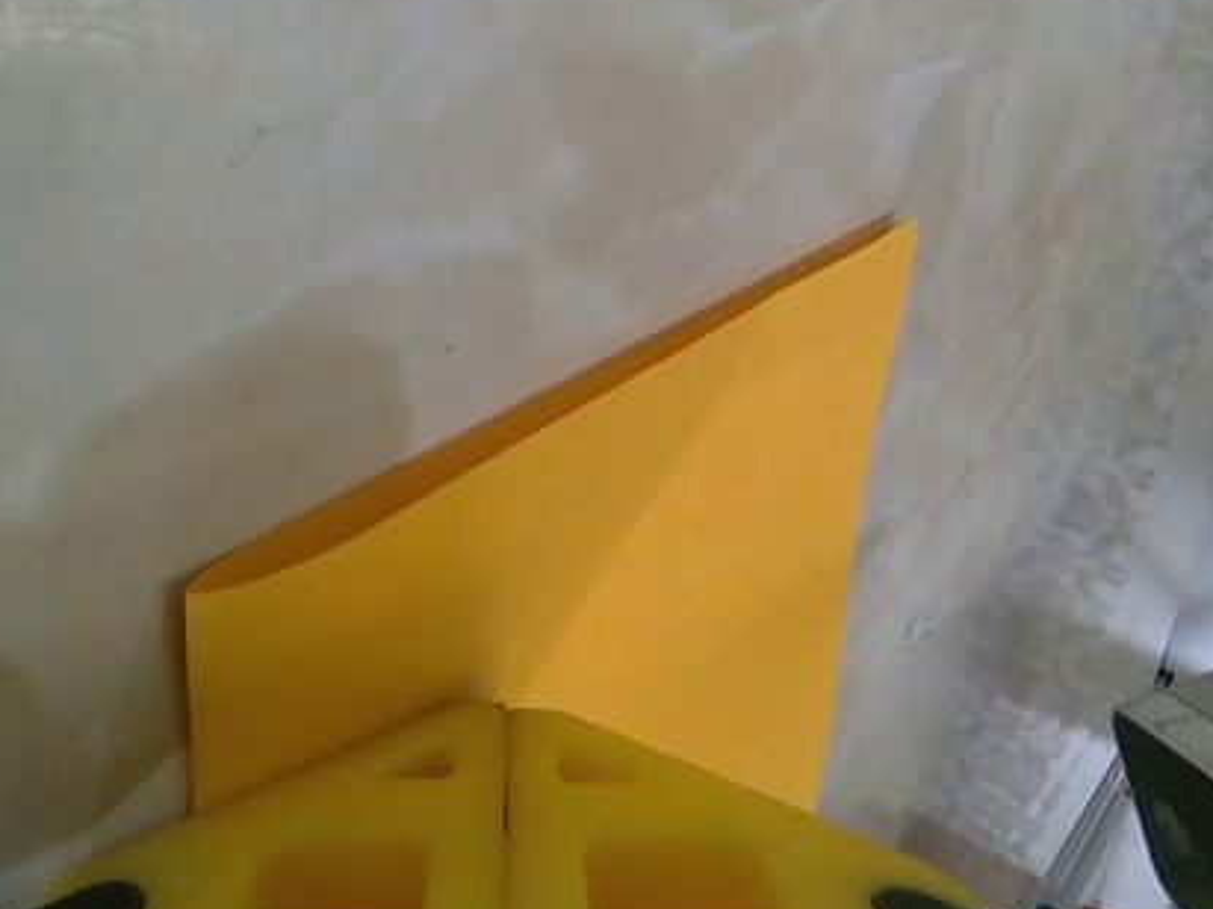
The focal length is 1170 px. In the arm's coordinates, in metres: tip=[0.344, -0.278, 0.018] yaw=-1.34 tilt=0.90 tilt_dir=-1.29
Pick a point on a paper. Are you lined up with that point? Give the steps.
Paper: at (618, 556)
Where the gripper would land if lowered vertically: (471, 746)
Error right in the picture ≈ 0.017 m
Error up in the picture ≈ 0.011 m
Picture right, in the arm's axes = (cos(yaw), sin(yaw)) = (cos(-1.34), sin(-1.34)) = (0.229, -0.973)
Picture up, in the arm's axes = (-sin(yaw), cos(yaw)) = (0.973, 0.229)
Move = error right · picture right + error up · picture up = 0.017 · (0.229, -0.973) + 0.011 · (0.973, 0.229) = (0.015, -0.014) m
Target = tip + move = (0.344, -0.278) + (0.015, -0.014) = (0.359, -0.292) m
Distance to move = √(0.015² + (-0.014)²) = 0.021 m
Lined up (within 0.02 m)? 0.021 ≥ 0.02, so no
